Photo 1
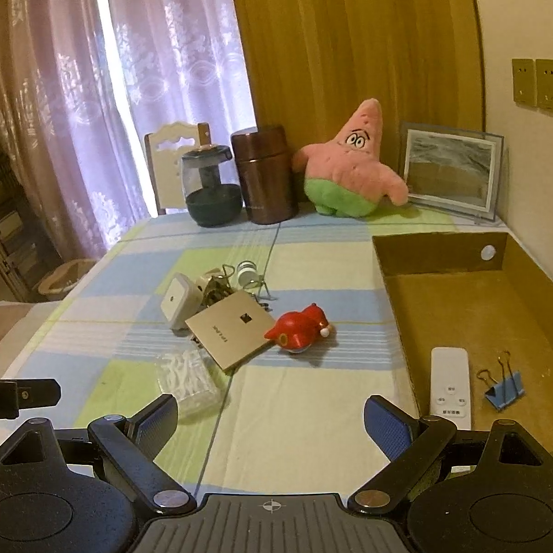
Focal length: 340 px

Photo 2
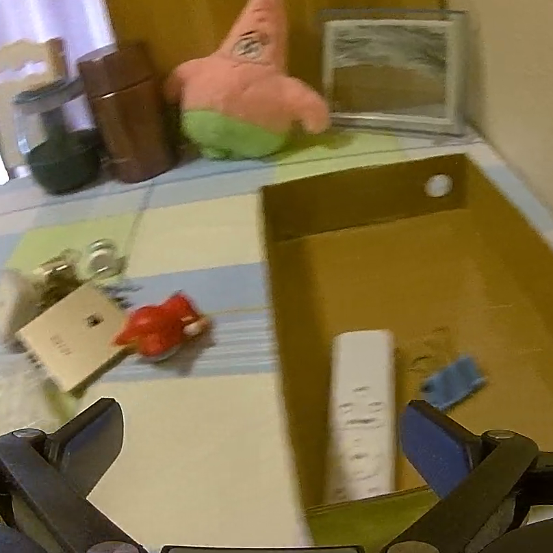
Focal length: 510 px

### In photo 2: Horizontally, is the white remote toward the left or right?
Right

